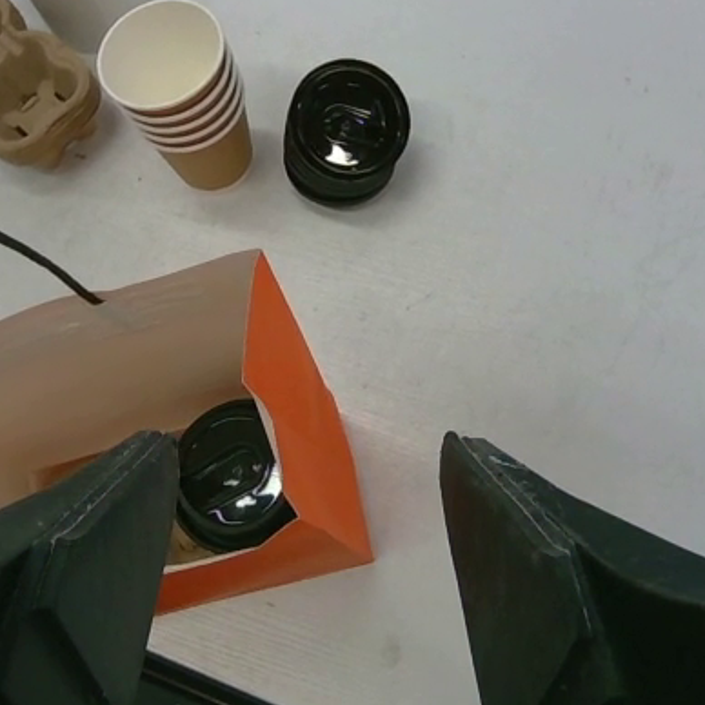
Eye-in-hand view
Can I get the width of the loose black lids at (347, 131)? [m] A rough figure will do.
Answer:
The loose black lids at (347, 131): about 0.09m.
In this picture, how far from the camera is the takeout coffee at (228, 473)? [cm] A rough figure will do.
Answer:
It's roughly 39cm from the lens.
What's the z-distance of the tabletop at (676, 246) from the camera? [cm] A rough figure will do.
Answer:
Close to 52cm.
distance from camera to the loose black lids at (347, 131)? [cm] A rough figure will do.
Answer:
Roughly 52cm.
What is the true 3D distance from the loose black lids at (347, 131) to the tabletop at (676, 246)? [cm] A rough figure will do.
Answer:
My estimate is 26cm.
